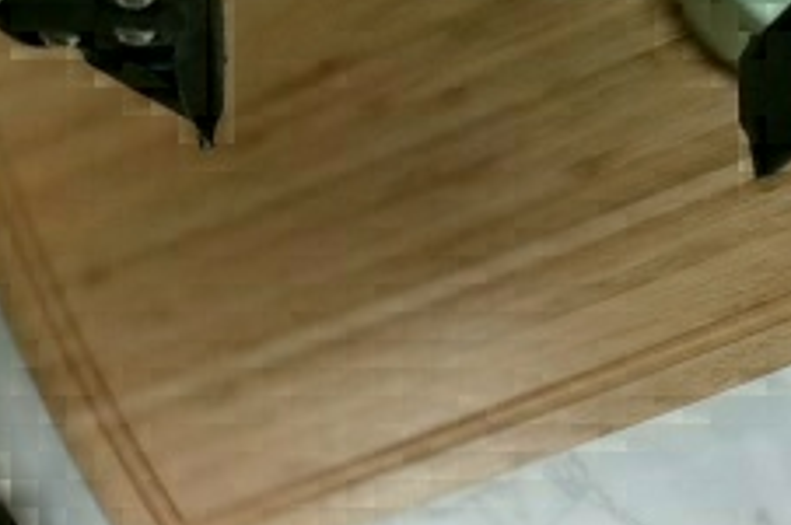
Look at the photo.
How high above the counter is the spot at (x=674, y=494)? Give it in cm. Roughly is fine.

0 centimeters.

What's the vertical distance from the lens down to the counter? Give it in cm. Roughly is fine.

42 centimeters.

